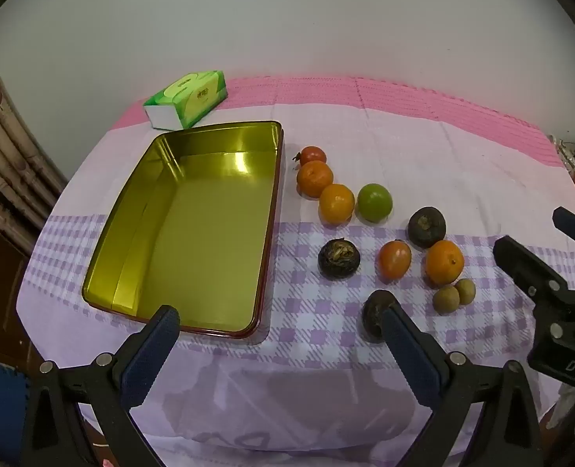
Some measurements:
**Question:** Work out whether the spot at pixel (323, 257) or the spot at pixel (267, 369) is the more distant one.
**Answer:** The spot at pixel (323, 257), I'd say.

**Question:** Taking the spot at pixel (300, 358) as the reference, how far behind it is the spot at pixel (316, 207) in depth?
**Answer:** Looks like 7.8 cm.

**Question:** closer one? the spot at pixel (366, 233) / the spot at pixel (382, 420)
**Answer:** The spot at pixel (382, 420), I think.

**Question:** The spot at pixel (446, 282) — depth?
**Answer:** Estimated at 18.0 cm.

